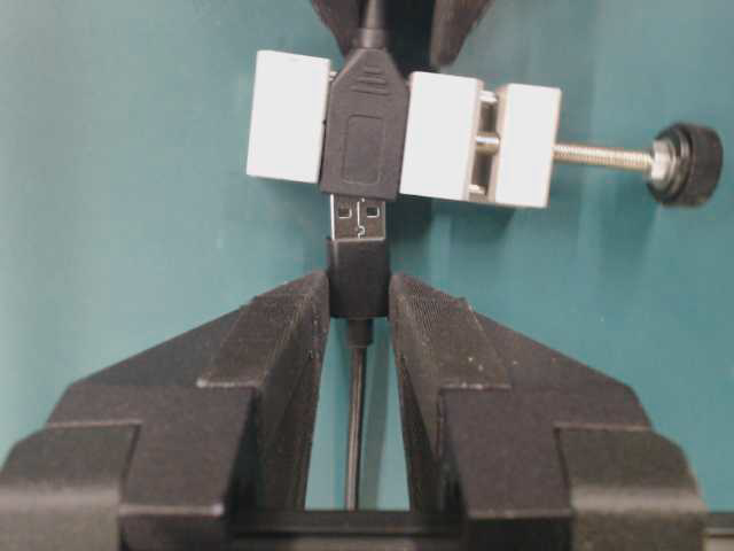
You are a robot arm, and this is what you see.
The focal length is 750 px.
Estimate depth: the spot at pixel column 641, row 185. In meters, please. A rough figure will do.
Approximately 0.17 meters

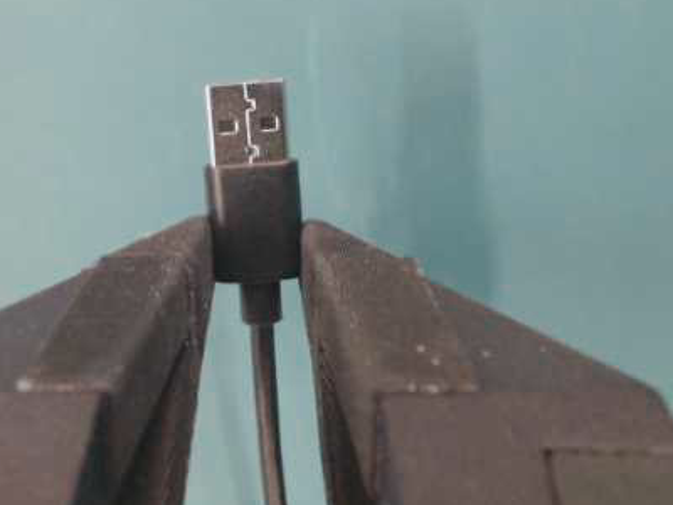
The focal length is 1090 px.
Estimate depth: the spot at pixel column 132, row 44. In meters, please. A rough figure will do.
Approximately 0.20 meters

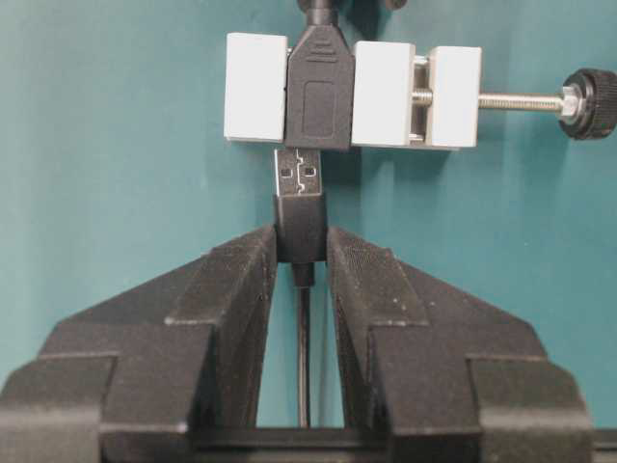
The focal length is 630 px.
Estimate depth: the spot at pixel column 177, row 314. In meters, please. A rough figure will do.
Approximately 0.09 meters

